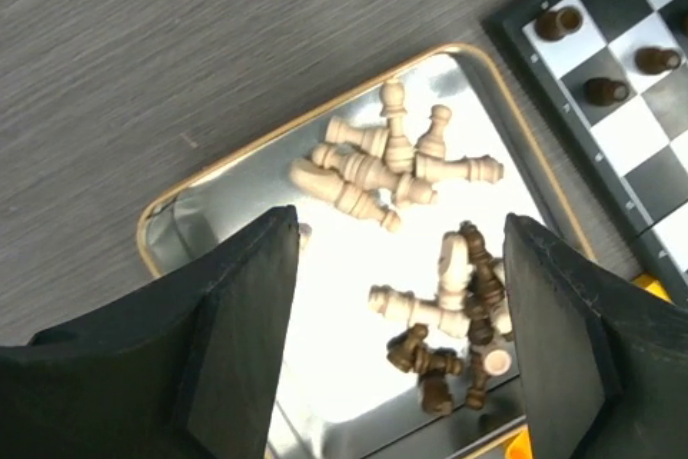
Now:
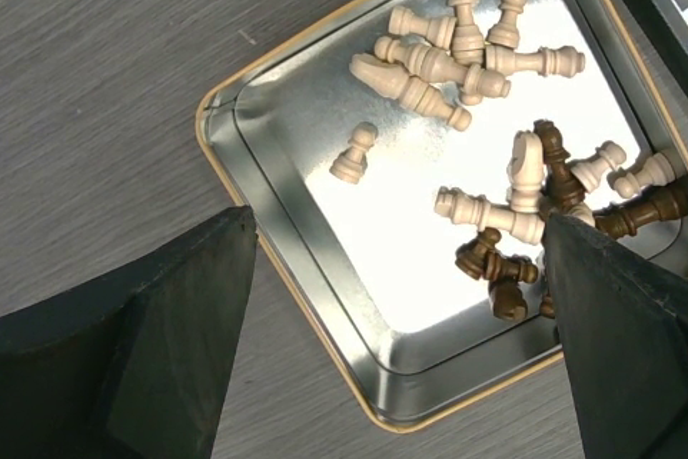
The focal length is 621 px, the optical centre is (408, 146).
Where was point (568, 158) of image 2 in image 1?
[490, 258]
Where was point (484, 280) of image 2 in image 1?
[413, 373]
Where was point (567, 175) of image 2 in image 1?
[489, 274]
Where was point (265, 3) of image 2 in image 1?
[207, 108]
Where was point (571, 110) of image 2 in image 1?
[493, 213]
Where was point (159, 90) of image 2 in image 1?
[97, 189]
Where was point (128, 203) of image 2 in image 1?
[59, 301]
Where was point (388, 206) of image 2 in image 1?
[322, 303]
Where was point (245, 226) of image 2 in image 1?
on the gripper
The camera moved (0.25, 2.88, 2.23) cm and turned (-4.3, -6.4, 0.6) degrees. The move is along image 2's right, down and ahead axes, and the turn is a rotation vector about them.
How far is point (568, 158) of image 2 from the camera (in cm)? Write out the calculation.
In image 1: (490, 258)
Lens distortion: small
Corrected for the turn = (490, 258) rotated by (4.3, 6.4, -0.6) degrees = (562, 211)
Parallax in y = 211 - 158 = 53 px
Pixels from centre = 211 - 146 = 65 px
Depth = (focal length * move down - pixels from centre * move ahead) / parallax = (621 * 2.88 - 65 * 2.23) / 53 = (1788.48 - 144.95) / 53 = 1643.53 / 53 = 31.0 cm
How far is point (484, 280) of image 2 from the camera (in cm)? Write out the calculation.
In image 1: (413, 373)
Lens distortion: small
Corrected for the turn = (413, 373) rotated by (4.3, 6.4, -0.6) degrees = (484, 322)
Parallax in y = 322 - 280 = 42 px
Pixels from centre = 322 - 146 = 176 px
Depth = (focal length * move down - pixels from centre * move ahead) / parallax = (621 * 2.88 - 176 * 2.23) / 42 = (1788.48 - 392.48) / 42 = 1396 / 42 = 33.2 cm
